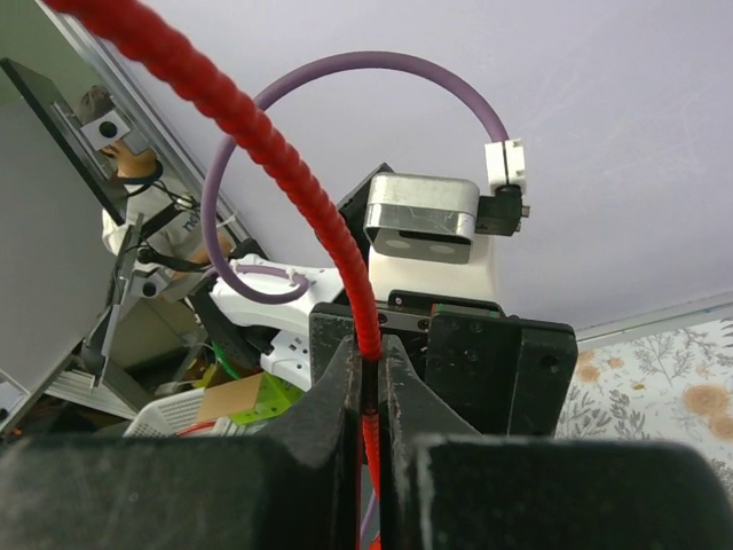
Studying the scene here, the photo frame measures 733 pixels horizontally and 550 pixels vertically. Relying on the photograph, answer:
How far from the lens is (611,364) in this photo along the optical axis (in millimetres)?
664

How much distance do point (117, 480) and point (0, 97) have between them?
9.575ft

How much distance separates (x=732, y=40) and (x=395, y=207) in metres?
0.558

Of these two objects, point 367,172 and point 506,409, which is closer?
point 506,409

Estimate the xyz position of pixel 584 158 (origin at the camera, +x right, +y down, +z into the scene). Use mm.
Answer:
(283, -151, 636)

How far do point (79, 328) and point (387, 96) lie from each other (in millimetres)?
2003

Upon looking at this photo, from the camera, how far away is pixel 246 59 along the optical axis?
2.125 ft

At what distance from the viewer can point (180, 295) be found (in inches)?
35.81

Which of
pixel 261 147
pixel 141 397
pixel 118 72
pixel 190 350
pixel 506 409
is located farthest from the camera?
pixel 190 350

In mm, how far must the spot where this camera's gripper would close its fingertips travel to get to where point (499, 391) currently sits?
93

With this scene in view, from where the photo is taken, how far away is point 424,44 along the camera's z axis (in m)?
0.595

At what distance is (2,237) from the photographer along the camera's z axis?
1.957m

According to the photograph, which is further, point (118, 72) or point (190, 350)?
point (190, 350)

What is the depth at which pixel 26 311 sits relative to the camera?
1.974m

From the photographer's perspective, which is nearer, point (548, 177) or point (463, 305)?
point (463, 305)

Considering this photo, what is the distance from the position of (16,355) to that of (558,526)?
7.688 ft

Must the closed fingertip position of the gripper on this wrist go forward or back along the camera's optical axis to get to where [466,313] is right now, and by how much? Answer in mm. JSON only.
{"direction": "forward", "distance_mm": 62}

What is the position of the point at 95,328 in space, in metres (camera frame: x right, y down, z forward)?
(-0.389, 0.077, 0.714)

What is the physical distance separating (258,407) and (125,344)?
7.945 feet

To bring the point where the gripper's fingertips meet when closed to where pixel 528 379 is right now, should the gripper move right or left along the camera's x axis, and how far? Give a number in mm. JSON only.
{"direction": "right", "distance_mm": 64}

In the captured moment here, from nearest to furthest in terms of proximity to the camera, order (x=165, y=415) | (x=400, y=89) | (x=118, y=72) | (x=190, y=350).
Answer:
(x=400, y=89), (x=118, y=72), (x=165, y=415), (x=190, y=350)

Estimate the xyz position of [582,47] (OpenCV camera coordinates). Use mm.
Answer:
(248, -261, 562)

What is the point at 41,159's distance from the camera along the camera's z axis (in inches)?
84.46

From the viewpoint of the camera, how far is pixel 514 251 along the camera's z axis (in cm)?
74.2

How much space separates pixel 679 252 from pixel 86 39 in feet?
2.808

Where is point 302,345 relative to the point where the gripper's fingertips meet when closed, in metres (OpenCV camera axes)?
(-0.072, 0.058, 0.399)

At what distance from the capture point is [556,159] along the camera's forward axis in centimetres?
64.6
